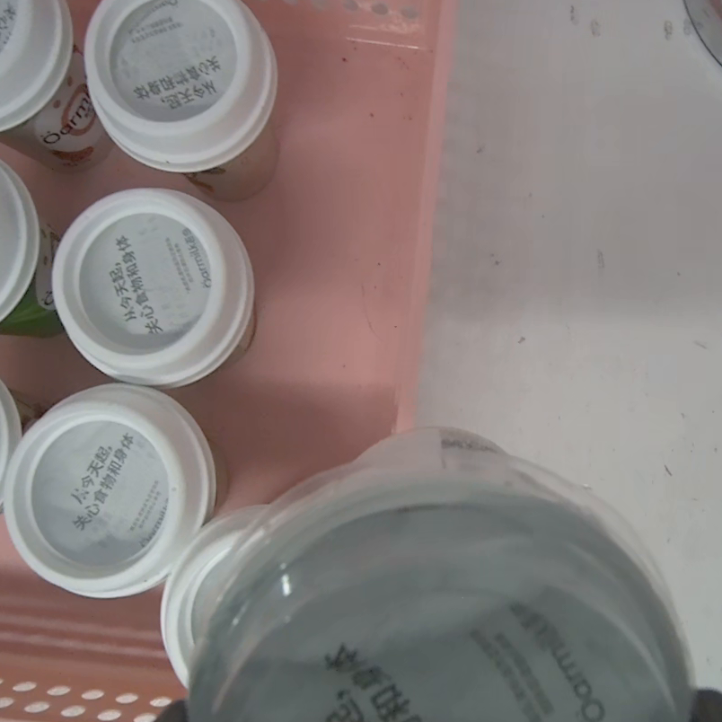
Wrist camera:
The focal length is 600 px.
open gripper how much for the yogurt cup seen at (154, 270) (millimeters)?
74 millimeters
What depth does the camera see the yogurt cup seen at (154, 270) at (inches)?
9.3 inches
